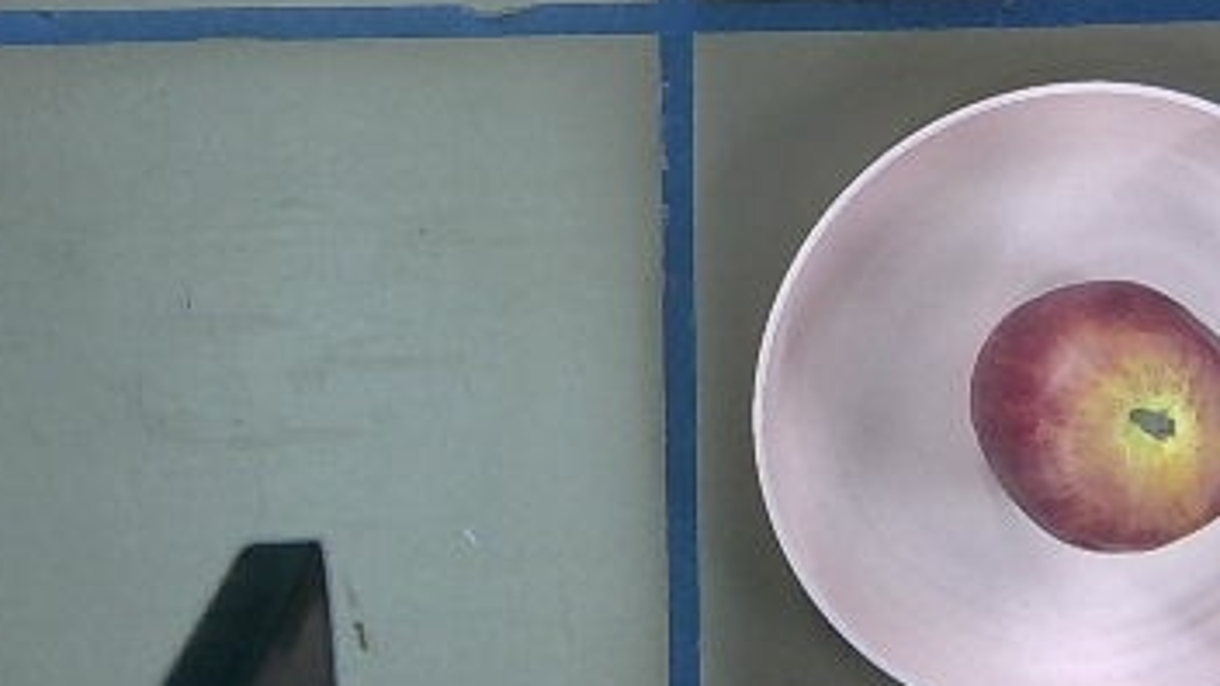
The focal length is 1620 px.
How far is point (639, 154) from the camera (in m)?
0.494
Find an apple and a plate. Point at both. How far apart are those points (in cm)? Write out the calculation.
Apple: pixel (1114, 414), depth ≈ 43.2 cm
Plate: pixel (878, 476), depth ≈ 50.2 cm
Offset across the image ≈ 6.2 cm
Depth offset = 50.2 - 43.2 = 7.0 cm
Total distance = √(offset across the image² + depth offset²) = √(6.2² + 7.0²) = 9.4 cm
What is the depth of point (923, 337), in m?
0.499
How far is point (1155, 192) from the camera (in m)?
0.493
